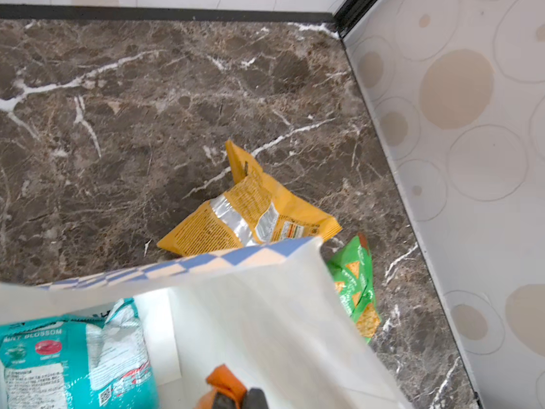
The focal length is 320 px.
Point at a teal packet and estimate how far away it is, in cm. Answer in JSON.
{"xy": [82, 390], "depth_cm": 26.0}
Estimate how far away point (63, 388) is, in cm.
25.5
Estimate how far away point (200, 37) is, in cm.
44.2
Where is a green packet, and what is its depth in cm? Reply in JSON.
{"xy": [349, 264], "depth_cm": 36.2}
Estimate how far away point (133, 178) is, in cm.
36.4
